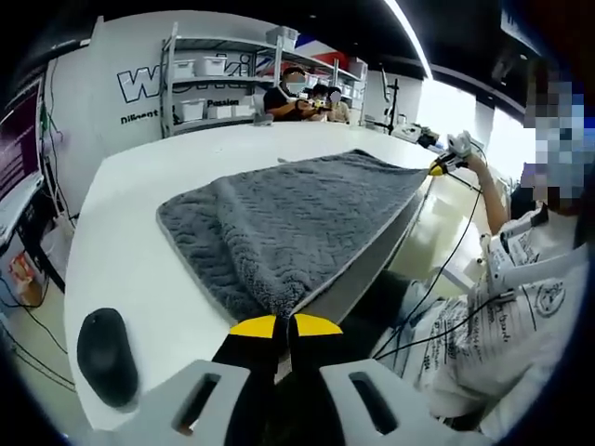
**Question:** How far into the scene is the spot at pixel (234, 95), counting from the camera?
**Answer:** 250.2 cm

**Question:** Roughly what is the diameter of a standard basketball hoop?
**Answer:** About 46 cm (18 inches)

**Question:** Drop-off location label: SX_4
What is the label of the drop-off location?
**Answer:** SX_4

**Question:** Range to the spot at pixel (166, 274)?
**Answer:** 19.4 cm

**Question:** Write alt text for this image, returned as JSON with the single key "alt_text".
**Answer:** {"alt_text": "Wide-angle view from a gripper with yellow tips pulling at a grey cloth on a white table, with a person at the right and shelves behind."}

**Question:** what is distance of the spot at pixel (170, 82) to the camera
**Answer:** 131.6 cm

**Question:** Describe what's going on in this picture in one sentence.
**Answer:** A gripper with yellow tips holds one edge of a grey textured cloth on a white table while a person on the right holds another part of it with a second gripper, and other people sit in the background near metal shelves.

**Question:** Does the camera see the point seen at (130, 250) from a shorter distance than the spot at pixel (245, 129)? (Y/N)
**Answer:** Y

